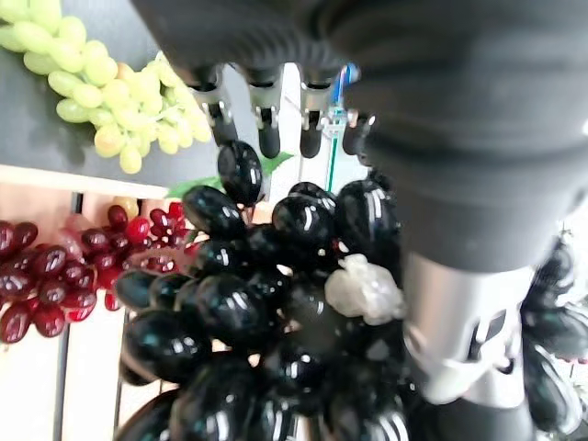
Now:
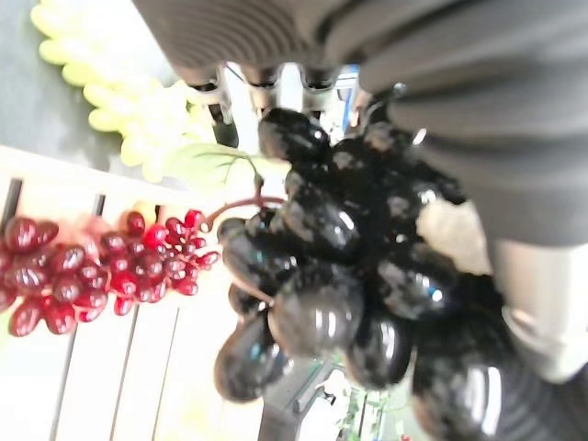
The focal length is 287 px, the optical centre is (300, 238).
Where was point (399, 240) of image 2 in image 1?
moved
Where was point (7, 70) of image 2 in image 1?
out of view
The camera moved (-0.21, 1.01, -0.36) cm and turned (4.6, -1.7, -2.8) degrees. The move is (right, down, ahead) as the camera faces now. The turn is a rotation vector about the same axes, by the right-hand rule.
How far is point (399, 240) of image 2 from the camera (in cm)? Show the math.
Same point in image 1: it moved, so can't triangulate
Estimated depth ≈ 9.2 cm
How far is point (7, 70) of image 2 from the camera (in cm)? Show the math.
Same point in image 1: out of view, so can't triangulate
Estimated depth ≈ 21.9 cm
